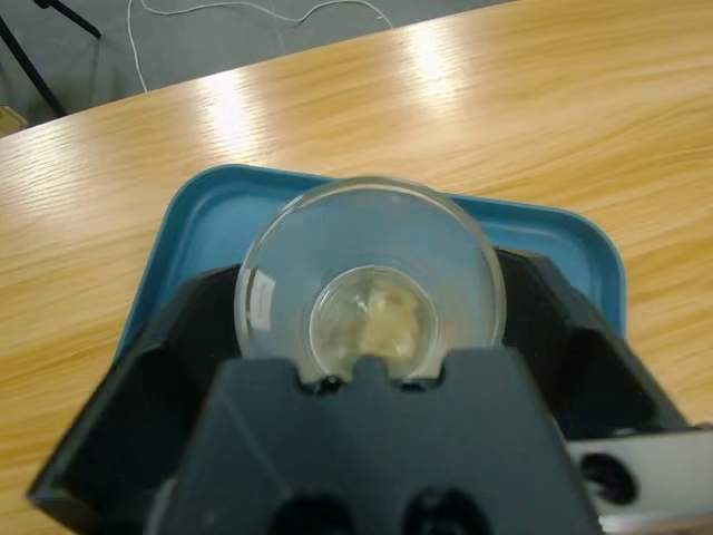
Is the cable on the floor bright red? No, it's white.
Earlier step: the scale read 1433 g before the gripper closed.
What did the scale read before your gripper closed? 1433 g
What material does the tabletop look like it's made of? Wood
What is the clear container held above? A blue tray.
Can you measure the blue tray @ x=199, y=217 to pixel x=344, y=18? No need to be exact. roughly 139 cm
